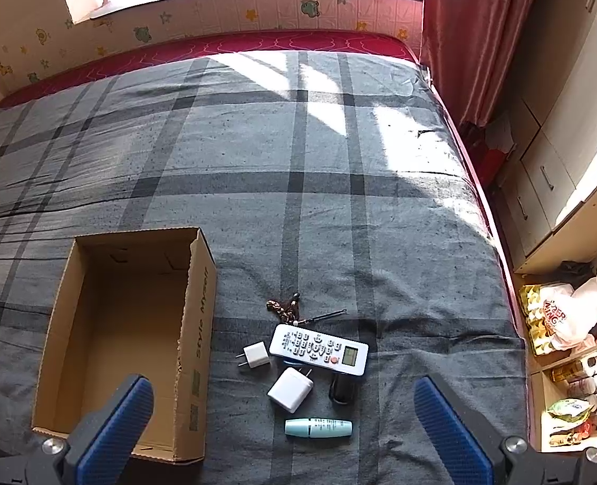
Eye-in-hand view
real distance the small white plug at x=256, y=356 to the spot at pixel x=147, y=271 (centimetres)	23.7
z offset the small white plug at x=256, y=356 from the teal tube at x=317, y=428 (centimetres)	5.5
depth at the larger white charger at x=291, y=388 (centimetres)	39.3
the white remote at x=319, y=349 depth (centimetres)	42.9
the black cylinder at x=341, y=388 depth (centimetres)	38.7
